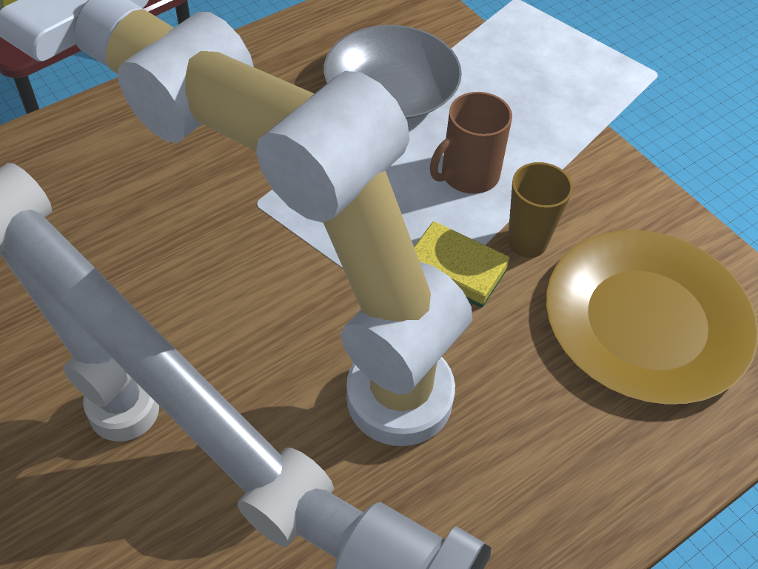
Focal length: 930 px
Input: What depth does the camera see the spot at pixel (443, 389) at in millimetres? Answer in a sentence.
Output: I'd estimate 961 millimeters.
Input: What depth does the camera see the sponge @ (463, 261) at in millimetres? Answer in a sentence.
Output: I'd estimate 1072 millimeters.
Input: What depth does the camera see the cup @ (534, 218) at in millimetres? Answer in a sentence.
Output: I'd estimate 1042 millimeters.
